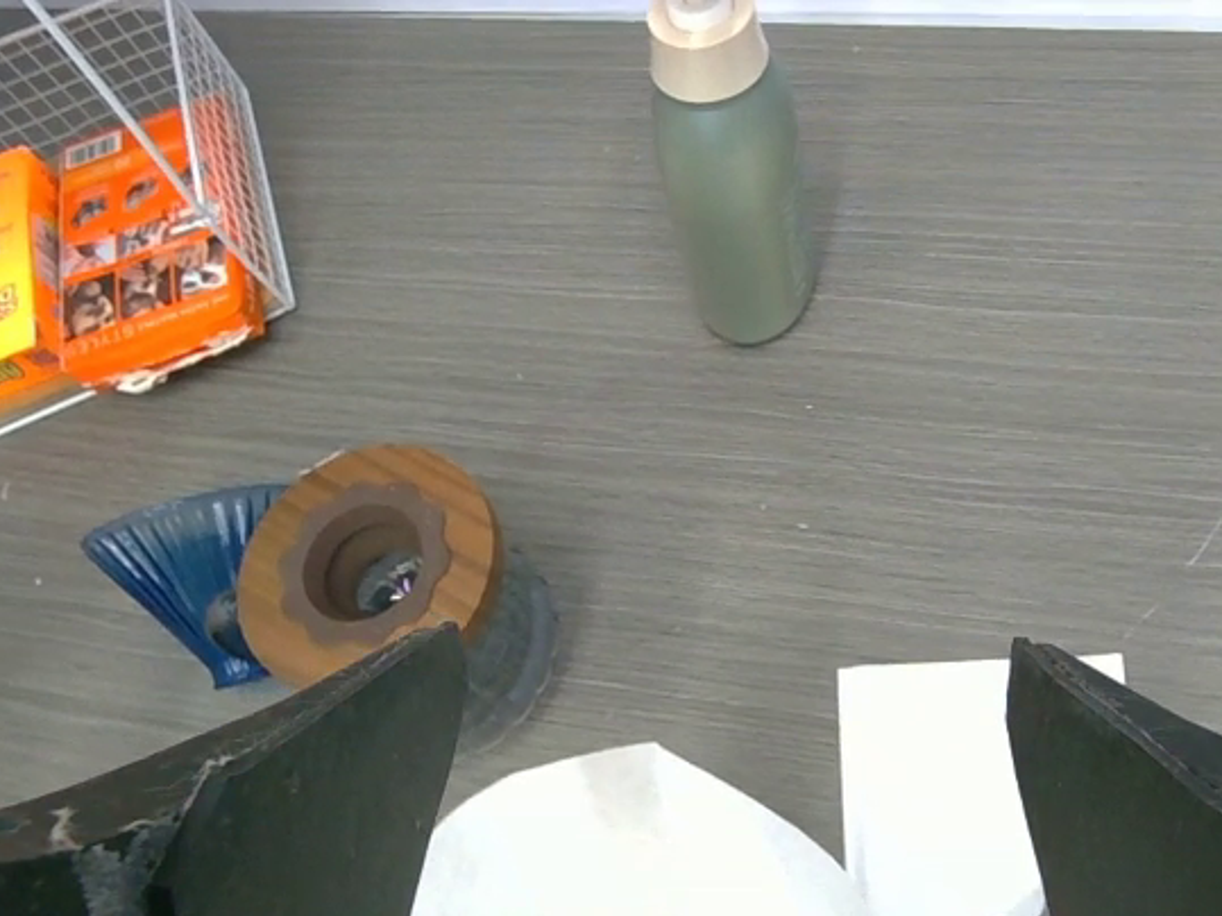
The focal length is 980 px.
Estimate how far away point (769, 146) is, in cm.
40.2
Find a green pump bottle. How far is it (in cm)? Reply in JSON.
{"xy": [719, 103], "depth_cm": 38.2}
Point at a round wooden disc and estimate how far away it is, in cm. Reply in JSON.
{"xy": [386, 511], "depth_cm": 36.9}
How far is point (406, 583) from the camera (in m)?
0.376
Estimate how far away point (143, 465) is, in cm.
53.0
